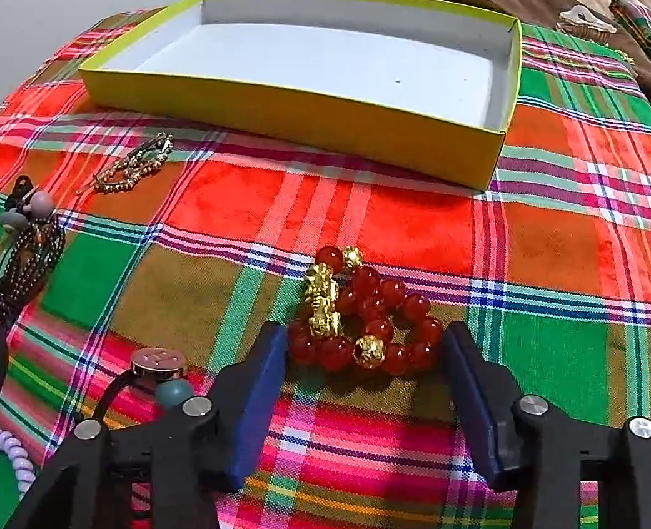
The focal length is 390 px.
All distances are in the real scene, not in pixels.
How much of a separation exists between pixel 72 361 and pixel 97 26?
43.2 cm

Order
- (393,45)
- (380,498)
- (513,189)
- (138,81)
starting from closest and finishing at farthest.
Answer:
(380,498) < (513,189) < (138,81) < (393,45)

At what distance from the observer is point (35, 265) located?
148 mm

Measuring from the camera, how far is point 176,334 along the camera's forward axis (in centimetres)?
13.1

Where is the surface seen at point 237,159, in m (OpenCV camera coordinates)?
(-0.043, -0.050, 0.179)

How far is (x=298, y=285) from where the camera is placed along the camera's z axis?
0.458ft

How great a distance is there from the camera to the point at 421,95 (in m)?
0.198

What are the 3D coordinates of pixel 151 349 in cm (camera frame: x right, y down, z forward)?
(-6.1, 3.0, 12.3)

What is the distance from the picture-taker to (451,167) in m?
0.152

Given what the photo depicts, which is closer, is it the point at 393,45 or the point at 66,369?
the point at 66,369

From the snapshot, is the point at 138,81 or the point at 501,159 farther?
the point at 138,81

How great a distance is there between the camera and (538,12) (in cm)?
36.0

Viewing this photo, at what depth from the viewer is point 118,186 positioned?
0.177 meters

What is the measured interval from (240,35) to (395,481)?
31.1cm

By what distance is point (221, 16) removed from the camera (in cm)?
28.7

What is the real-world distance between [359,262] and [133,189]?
0.406 feet

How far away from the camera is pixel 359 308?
12.4cm

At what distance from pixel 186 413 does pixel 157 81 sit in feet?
0.593

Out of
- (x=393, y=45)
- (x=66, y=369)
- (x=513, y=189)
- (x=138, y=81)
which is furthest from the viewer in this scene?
(x=393, y=45)

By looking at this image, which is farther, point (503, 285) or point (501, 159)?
point (501, 159)

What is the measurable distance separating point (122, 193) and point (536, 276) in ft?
0.635

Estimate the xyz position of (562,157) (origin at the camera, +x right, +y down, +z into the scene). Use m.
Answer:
(0.121, -0.054, 0.165)

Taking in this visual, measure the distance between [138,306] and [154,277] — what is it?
0.54 inches
